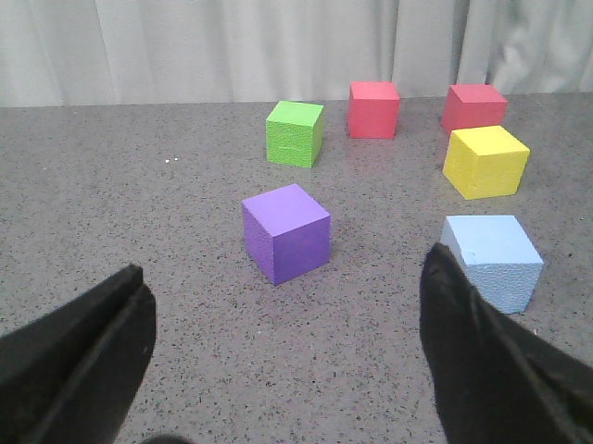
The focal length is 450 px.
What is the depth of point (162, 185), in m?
0.543
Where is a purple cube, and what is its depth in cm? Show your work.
Position in the image: (287, 226)
Endpoints: (274, 189), (302, 273)
Size in pixels = √((302 - 274)² + (273 - 189)²) = 89 px
Real size ≈ 8.2 cm
Distance = focal length × real size / size in pixels = 450 × 8.2 / 89 = 41.5 cm
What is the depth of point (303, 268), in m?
0.419
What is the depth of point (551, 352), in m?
0.074
